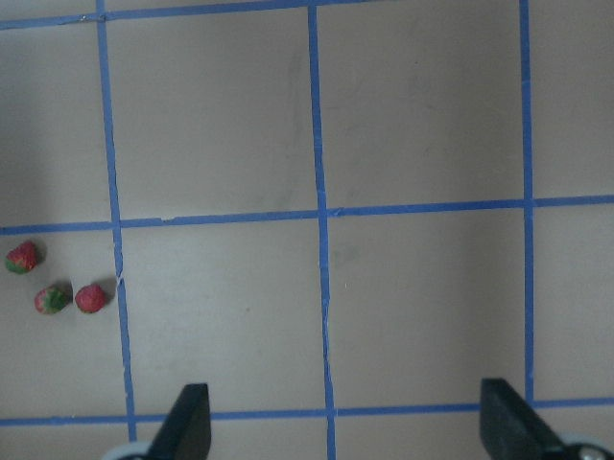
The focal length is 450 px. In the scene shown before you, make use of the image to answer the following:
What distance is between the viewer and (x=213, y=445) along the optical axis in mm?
541

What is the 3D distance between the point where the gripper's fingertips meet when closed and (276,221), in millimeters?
366

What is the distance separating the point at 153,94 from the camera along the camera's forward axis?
510 mm

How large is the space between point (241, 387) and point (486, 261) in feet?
1.067

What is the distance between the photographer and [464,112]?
0.501 m

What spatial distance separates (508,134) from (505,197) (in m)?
0.071

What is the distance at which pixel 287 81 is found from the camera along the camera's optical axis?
504 millimetres

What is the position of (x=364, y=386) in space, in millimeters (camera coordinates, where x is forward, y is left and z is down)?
(529, -66, 184)

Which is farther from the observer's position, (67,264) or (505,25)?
(67,264)

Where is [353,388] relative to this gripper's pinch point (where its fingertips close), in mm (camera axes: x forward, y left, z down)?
(369, -42, 129)

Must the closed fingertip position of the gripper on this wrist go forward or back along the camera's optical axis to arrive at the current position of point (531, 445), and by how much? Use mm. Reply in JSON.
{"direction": "back", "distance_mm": 49}

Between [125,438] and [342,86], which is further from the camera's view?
[125,438]

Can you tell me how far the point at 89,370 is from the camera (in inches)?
21.15

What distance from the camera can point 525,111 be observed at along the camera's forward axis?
49.9 cm

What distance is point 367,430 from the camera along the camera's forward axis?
0.533m

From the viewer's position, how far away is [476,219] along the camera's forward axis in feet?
1.674

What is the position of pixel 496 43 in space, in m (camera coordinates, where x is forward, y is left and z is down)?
(0.494, -0.209, -0.210)

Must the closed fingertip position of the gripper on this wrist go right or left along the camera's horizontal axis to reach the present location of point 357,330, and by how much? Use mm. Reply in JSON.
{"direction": "right", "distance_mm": 46}

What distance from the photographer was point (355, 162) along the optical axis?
1.671ft

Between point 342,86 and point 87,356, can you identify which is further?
point 87,356

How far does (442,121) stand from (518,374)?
30.8 cm

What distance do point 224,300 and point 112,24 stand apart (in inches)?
13.43

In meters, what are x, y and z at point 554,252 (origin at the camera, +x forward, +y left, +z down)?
(0.510, -0.283, 0.024)

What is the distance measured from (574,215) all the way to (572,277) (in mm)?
72

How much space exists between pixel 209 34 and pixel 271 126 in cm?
12.4
